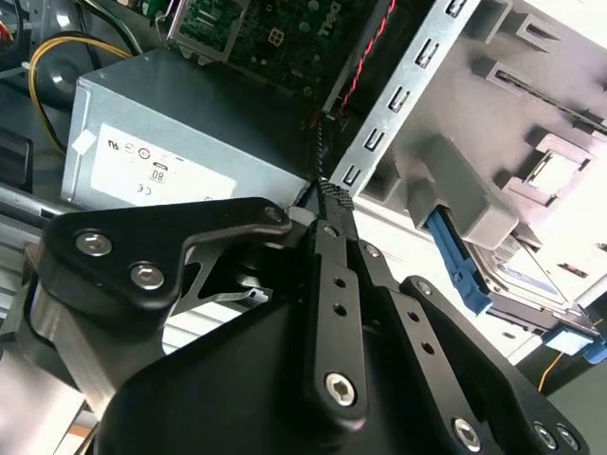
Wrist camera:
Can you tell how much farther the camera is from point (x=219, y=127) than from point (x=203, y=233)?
5.0 in
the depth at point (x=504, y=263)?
11.8 in
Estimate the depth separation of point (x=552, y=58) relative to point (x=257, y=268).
8.0 in
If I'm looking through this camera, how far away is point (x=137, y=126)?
7.9 in
